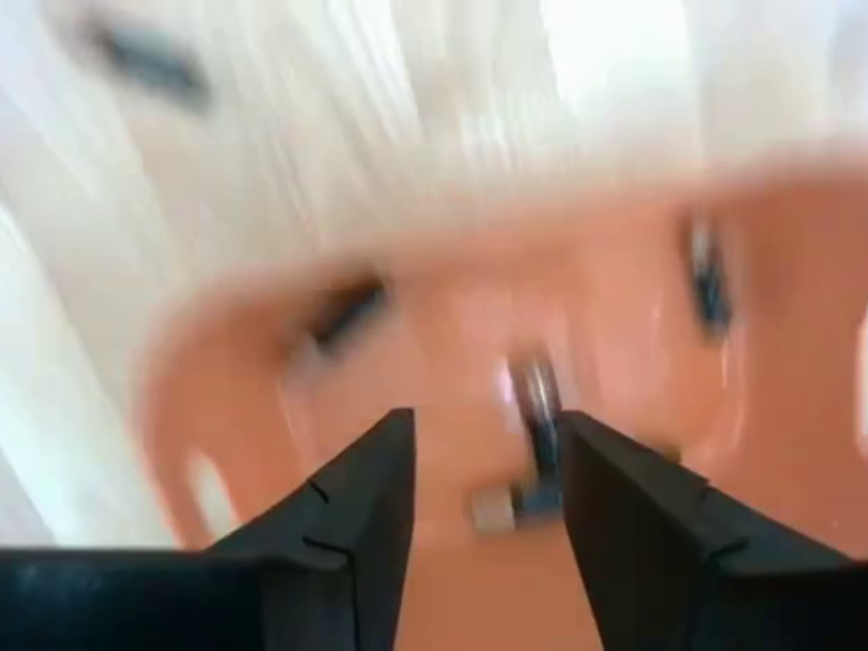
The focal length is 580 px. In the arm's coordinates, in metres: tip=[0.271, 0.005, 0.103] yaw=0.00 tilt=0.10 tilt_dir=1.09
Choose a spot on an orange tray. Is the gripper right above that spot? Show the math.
Orange tray: pixel (566, 281)
Going straight down, the gripper lands at: (449, 302)
Offset right in the image ≈ 0.043 m
Offset up in the image ≈ 0.008 m
Image right, in the arm's axes = (cos(yaw), sin(yaw)) = (cos(0.00), sin(0.00)) = (1.000, 0.000)
Image up, in the arm's axes = (-sin(yaw), cos(yaw)) = (0.000, 1.000)
Move = offset right · image right + offset up · image up = 0.043 · (1.000, 0.000) + 0.008 · (0.000, 1.000) = (0.043, 0.008) m
New position = tip + move = (0.271, 0.005) + (0.043, 0.008) = (0.314, 0.013) m
Length of the move = √(0.043² + 0.008²) = 0.044 m
Lined up (within 0.02 m)? 0.044 ≥ 0.02, so no
